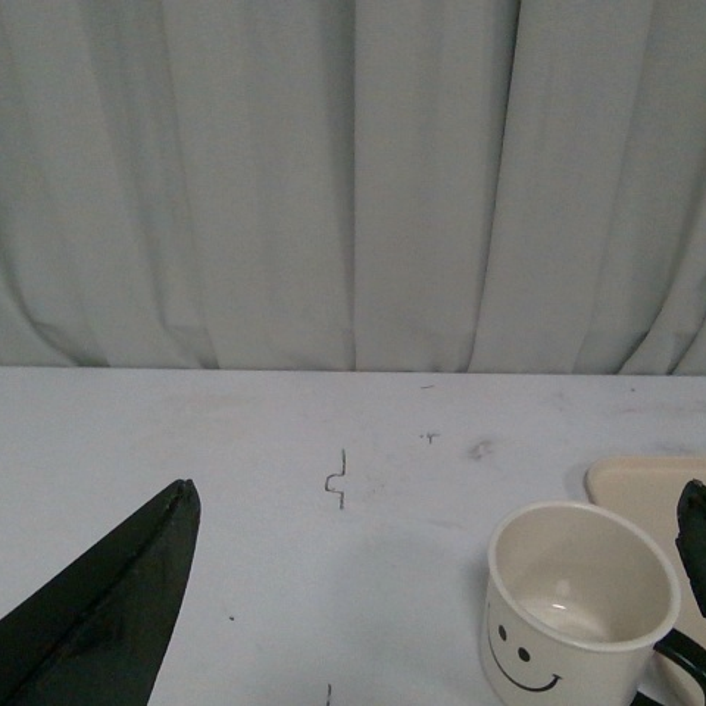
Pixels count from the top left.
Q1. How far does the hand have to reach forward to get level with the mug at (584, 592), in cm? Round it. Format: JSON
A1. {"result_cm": 17}

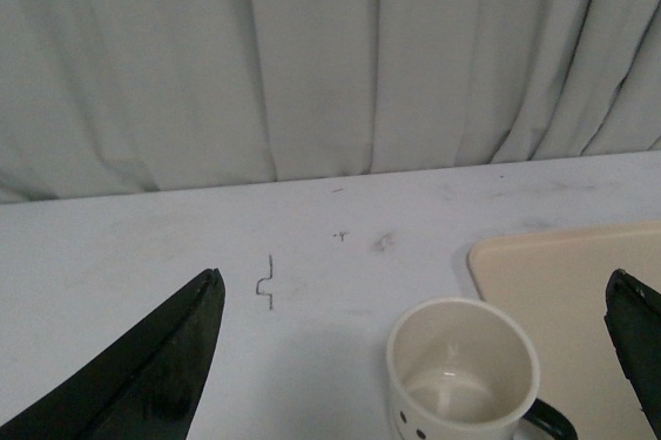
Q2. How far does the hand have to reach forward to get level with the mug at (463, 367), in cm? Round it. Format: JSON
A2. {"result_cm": 17}

